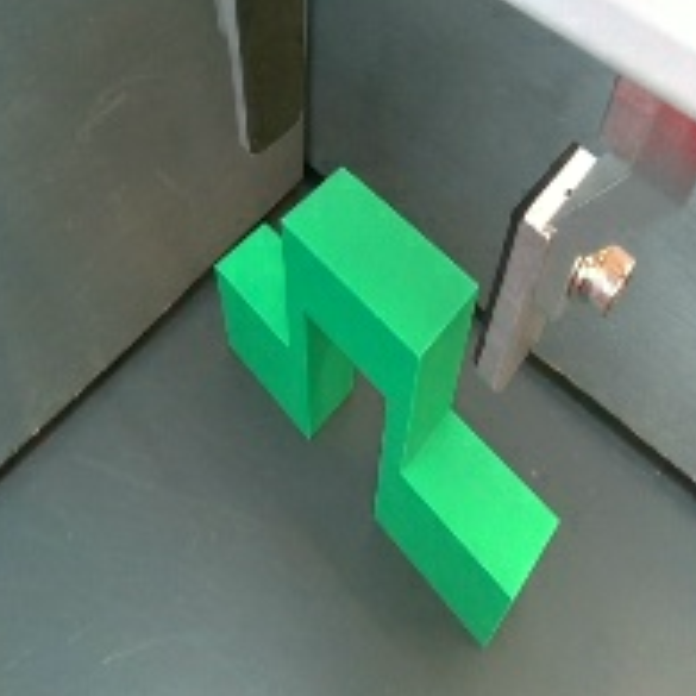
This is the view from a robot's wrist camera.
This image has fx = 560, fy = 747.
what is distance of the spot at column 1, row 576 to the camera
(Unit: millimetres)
The distance between the lens and the spot at column 1, row 576 is 229 millimetres.
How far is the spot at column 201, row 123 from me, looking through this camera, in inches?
The spot at column 201, row 123 is at a depth of 11.6 inches.
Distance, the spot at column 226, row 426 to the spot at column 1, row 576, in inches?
The spot at column 226, row 426 and the spot at column 1, row 576 are 4.1 inches apart.
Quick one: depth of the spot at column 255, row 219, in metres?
In camera coordinates, the spot at column 255, row 219 has a depth of 0.316 metres.
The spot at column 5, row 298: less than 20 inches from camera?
yes
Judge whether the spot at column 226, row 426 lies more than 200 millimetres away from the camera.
yes
